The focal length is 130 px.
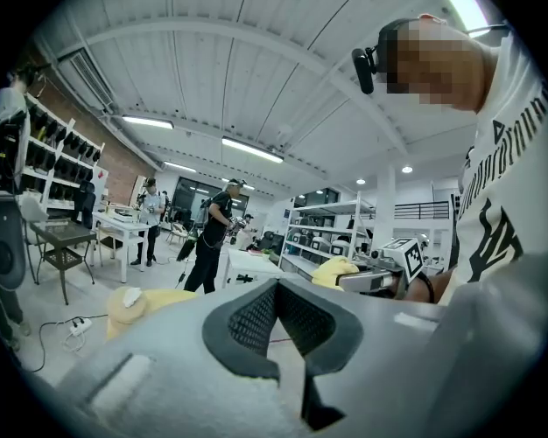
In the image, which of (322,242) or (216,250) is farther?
(322,242)

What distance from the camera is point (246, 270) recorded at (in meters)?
1.41

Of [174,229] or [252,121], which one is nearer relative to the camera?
[252,121]

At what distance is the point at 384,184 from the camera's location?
1.76 m

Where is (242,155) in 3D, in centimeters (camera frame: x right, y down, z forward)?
(-84.9, -174.6, 334.2)

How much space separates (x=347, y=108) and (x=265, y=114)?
4.055ft

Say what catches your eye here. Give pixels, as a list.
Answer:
- table (158, 302)

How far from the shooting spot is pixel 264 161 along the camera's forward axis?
11.334 feet

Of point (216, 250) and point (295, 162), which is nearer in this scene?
point (216, 250)

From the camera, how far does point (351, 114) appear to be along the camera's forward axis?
1.36 m

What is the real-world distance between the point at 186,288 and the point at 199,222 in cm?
85.5

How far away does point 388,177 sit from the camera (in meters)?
1.72

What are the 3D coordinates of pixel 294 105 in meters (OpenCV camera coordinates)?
(0.294, -1.621, 1.517)

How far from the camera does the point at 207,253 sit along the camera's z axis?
1.41 meters

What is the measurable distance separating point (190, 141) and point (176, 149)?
3.599 ft

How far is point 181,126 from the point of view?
6.478ft

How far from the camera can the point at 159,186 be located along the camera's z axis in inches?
168.84

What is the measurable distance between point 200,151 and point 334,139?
3645 millimetres
